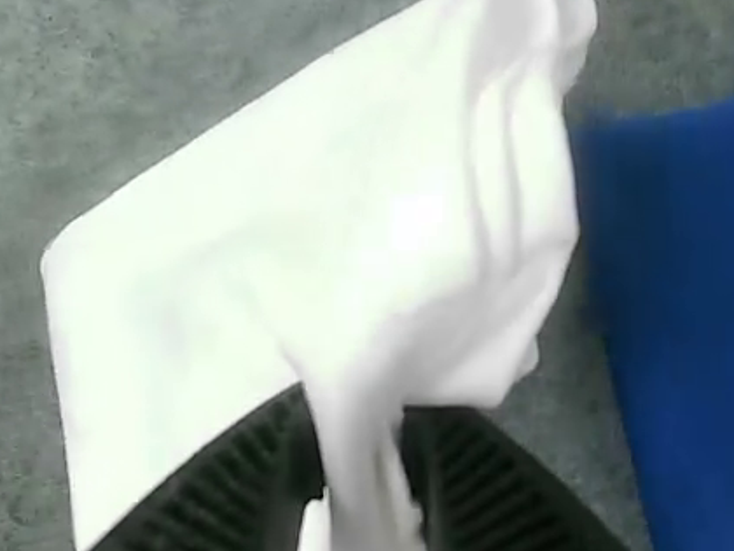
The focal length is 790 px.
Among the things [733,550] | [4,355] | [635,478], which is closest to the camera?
[733,550]

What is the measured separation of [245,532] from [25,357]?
176 millimetres

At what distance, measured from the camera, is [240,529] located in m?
0.096

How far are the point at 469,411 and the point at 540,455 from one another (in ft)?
0.370

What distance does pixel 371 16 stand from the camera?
0.241 metres

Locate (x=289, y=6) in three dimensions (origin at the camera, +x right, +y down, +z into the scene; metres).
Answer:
(-0.023, -0.081, 0.245)

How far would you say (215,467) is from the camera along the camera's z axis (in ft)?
0.353

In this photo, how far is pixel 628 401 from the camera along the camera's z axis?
208 millimetres

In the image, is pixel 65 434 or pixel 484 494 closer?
pixel 484 494

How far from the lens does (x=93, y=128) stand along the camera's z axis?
25.0 cm

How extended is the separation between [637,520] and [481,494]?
0.138 m

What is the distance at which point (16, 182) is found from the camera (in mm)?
252

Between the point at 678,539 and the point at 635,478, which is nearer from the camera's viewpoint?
the point at 678,539

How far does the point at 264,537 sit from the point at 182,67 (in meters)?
0.185

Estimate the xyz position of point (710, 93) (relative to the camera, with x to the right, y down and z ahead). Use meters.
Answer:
(0.099, -0.052, 0.226)

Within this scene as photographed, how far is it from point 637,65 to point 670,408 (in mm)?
99

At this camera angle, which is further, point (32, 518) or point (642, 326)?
point (32, 518)

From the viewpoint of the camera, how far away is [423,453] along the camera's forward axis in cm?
11.4

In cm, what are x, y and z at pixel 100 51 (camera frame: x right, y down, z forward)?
(-8.2, -6.9, 25.1)

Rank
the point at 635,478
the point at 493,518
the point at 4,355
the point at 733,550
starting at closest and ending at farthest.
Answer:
the point at 493,518 < the point at 733,550 < the point at 635,478 < the point at 4,355

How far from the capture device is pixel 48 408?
0.805ft

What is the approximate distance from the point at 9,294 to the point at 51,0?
0.092 metres

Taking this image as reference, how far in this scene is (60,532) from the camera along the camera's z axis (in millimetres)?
242
